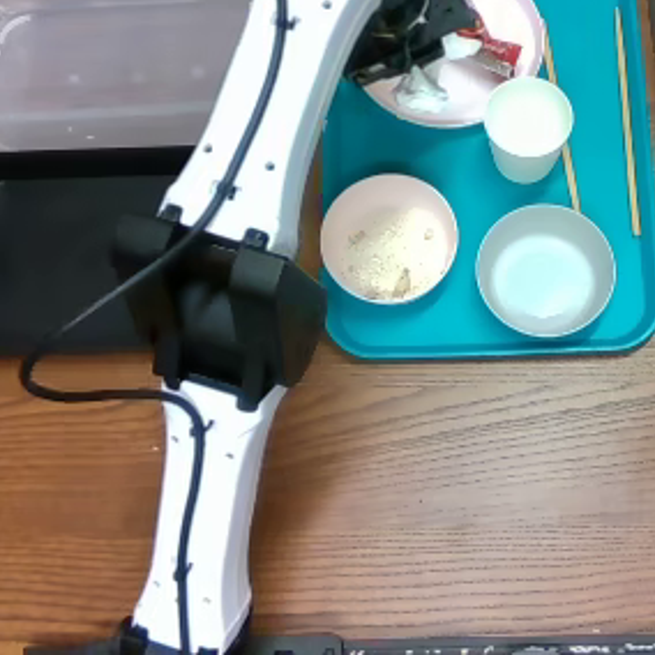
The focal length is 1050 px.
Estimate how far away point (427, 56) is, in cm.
76.0
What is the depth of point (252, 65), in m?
0.55
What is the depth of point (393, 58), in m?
0.74
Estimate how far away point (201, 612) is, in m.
0.66
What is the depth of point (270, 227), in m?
0.53
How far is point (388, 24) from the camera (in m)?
0.70
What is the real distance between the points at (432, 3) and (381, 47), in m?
0.05
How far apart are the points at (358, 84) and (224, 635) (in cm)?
38.1
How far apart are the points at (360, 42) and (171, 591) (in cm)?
38.4
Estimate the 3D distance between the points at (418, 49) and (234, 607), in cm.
40.0
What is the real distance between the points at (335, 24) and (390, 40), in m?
0.17
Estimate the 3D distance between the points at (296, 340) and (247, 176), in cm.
9.9
